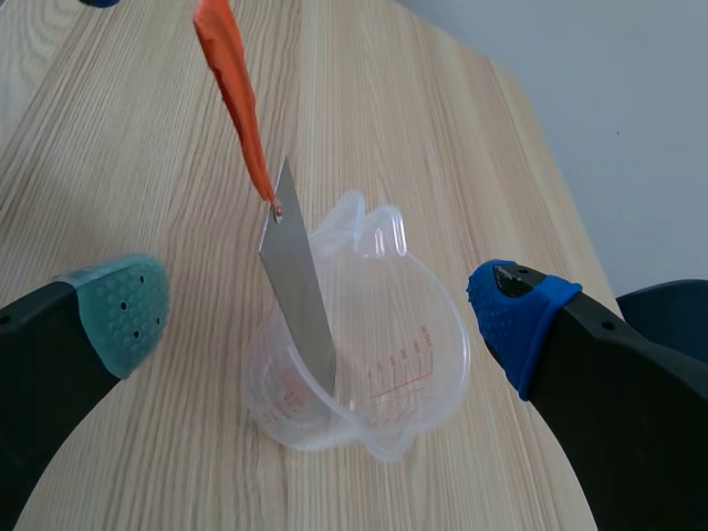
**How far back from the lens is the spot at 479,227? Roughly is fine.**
Looks like 42 cm.

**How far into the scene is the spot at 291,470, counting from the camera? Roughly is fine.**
I'd say 22 cm.

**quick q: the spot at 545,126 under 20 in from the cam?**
no

